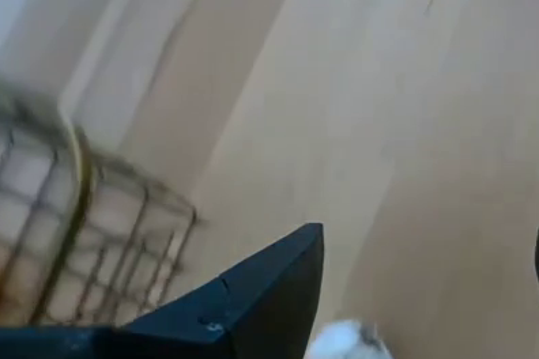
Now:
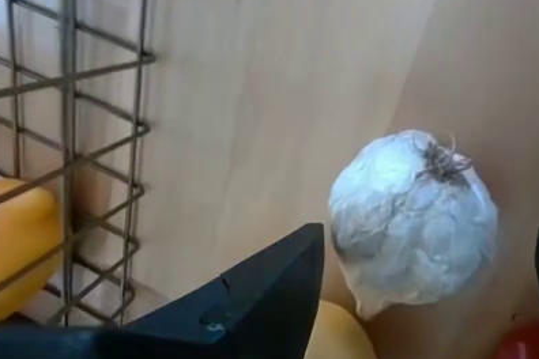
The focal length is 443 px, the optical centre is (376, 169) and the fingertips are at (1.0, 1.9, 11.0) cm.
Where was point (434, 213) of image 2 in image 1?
out of view
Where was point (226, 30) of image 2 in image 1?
[238, 255]
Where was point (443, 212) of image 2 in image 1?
out of view
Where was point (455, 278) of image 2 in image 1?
out of view
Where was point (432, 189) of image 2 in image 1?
[363, 350]
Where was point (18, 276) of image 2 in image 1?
out of view
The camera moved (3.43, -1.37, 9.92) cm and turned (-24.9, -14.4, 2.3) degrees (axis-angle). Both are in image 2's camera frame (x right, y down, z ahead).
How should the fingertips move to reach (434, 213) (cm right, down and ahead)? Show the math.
Match in image 1: out of view, so can't triangulate
Depth by eye: about 10.7 cm
Right of the camera = (x - centre x) * depth / focal length = (434 - 376) * 10.7 / 443 = 1.4 cm
Down from the camera = (y - centre y) * depth / focal length = (213 - 169) * 10.7 / 443 = 1.1 cm
Offset = (right, down, depth) - fingertips = (1.4, 1.1, 10.7) - (1.0, 1.9, 11.0) = (0.4, -0.8, -0.3) cm
Is that point where the fingertips would close? yes
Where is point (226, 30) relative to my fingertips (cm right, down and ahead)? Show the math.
Match in image 1: (238, 255)
Lens distortion: small
Without the rotation = (238, 255) rotated by (24.9, 14.4, -2.3) degrees = (354, 62)
Shift in x = 354 - 226 = 128 px
Pixels from centre = 354 - 376 = -22 px
Depth = (focal length * move right - pixels from centre * move ahead) / shift = (443 * 3.43 - (-22) * 9.92) / 128 = (1519.49 - (-218.24)) / 128 = 1737.73 / 128 = 13.6 cm
Right of the camera = (x - centre x) * depth / focal length = (226 - 376) * 13.6 / 443 = -4.6 cm
Down from the camera = (y - centre y) * depth / focal length = (30 - 169) * 13.6 / 443 = -4.3 cm
Offset = (right, down, depth) - fingertips = (-4.6, -4.3, 13.6) - (1.0, 1.9, 11.0) = (-5.6, -6.2, 2.6) cm
Is that point where the fingertips would close? no
